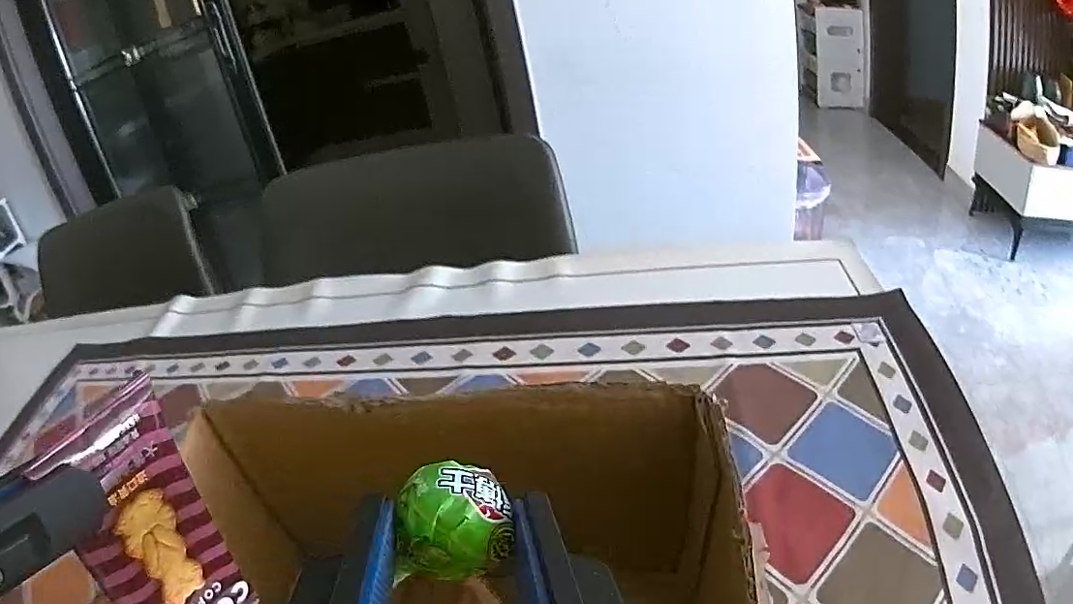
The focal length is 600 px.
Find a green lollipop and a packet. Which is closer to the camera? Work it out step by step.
Green lollipop: pixel (452, 511), depth: about 11.5 cm
Packet: pixel (156, 555), depth: about 18.5 cm
Comparison: 11.5 < 18.5
Closer: green lollipop
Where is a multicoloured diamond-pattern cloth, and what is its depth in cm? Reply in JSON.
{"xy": [893, 551], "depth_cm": 26.8}
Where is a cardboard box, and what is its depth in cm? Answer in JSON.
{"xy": [635, 467], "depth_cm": 24.3}
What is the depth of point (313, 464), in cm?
28.1
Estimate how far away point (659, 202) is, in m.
1.305
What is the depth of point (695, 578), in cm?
23.9
